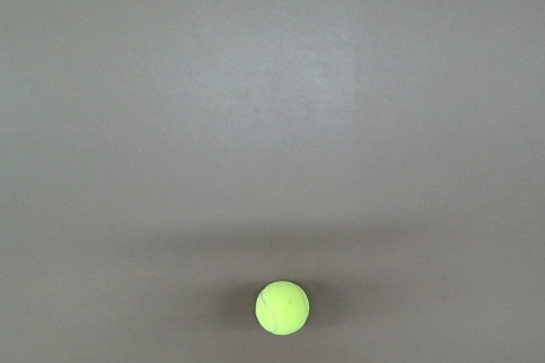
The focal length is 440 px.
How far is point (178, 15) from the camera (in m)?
0.493
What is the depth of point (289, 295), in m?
0.509
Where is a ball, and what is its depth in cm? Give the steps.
Pixel: (282, 304)
Opposite edges: (255, 307), (308, 307)
Size in the image = 308 − 255 = 53 px
Actual size ≈ 6.2 cm
Distance from the camera = focal length × actual size / size in the image = 440 × 6.2 / 53 = 51.5 cm
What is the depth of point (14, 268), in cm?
54.4
